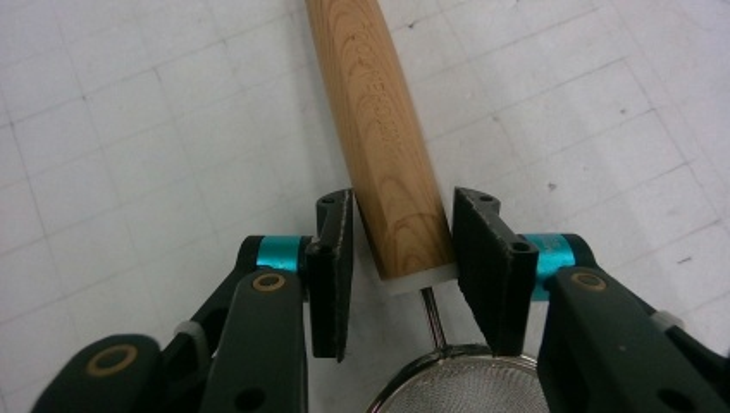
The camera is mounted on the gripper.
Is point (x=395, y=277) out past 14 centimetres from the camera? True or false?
false
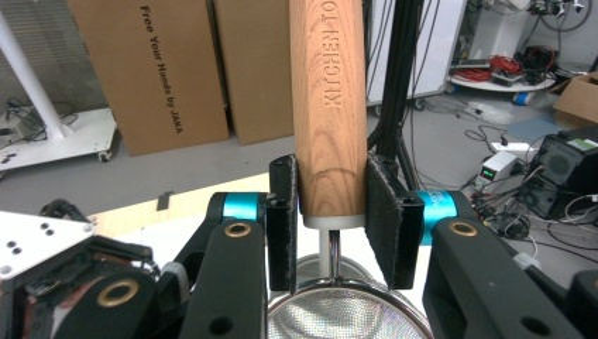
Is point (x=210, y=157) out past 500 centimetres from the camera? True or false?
false
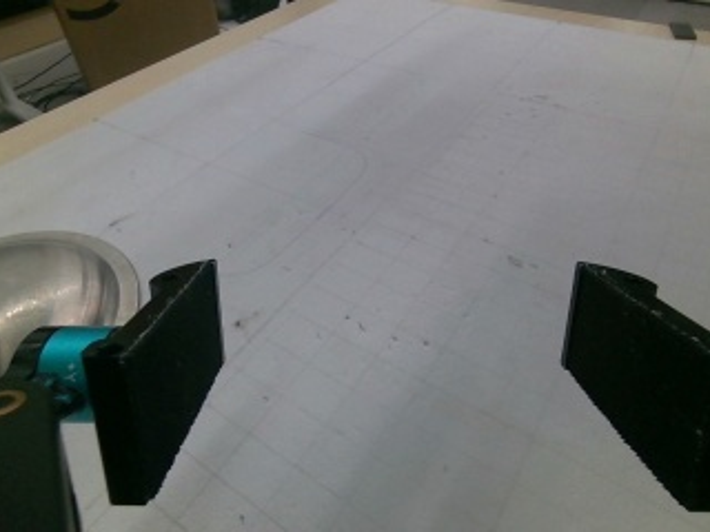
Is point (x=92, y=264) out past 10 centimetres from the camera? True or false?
true
